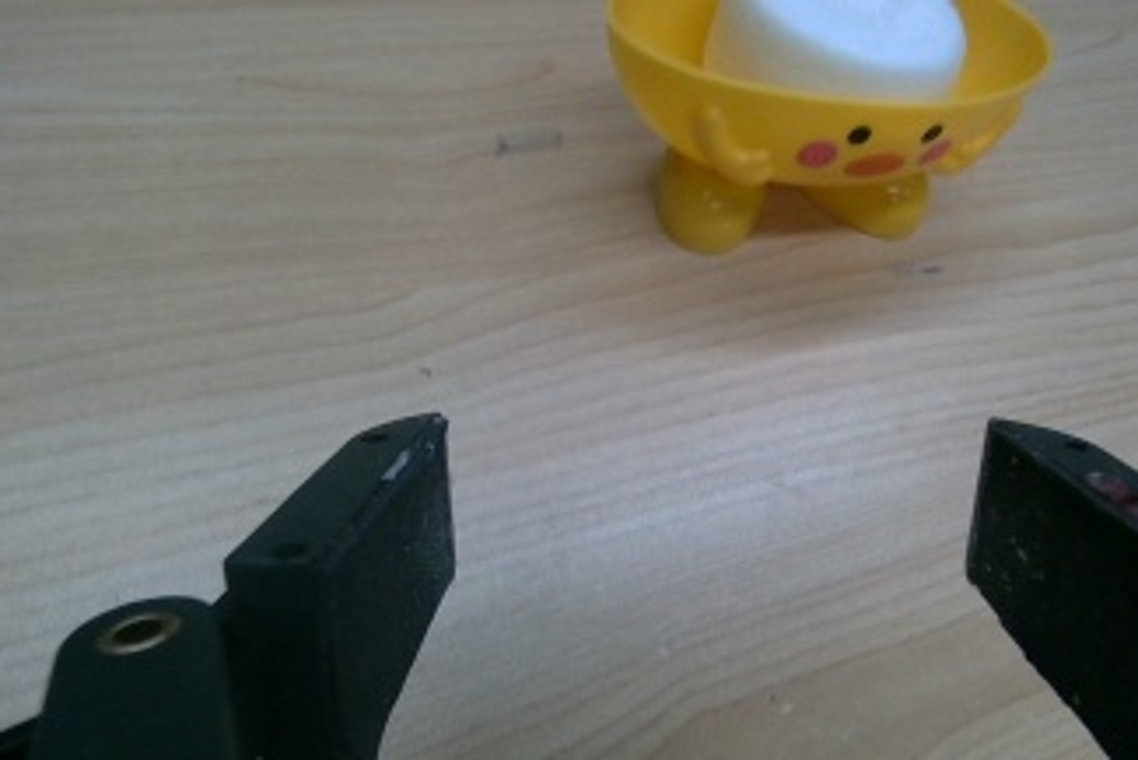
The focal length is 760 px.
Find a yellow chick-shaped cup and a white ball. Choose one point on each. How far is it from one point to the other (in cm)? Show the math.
Yellow chick-shaped cup: pixel (831, 106), depth ~ 17.5 cm
White ball: pixel (842, 47), depth ~ 17.8 cm
Gap in the image plane ~ 1.6 cm
Depth gap = 17.8 - 17.5 = 0.3 cm
Distance = sqrt(gap in the image plane**2 + depth gap**2) = sqrt(1.6**2 + 0.3**2) = 1.6 cm
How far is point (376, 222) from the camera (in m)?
0.206
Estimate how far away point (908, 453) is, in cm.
19.4
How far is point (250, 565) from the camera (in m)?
0.065
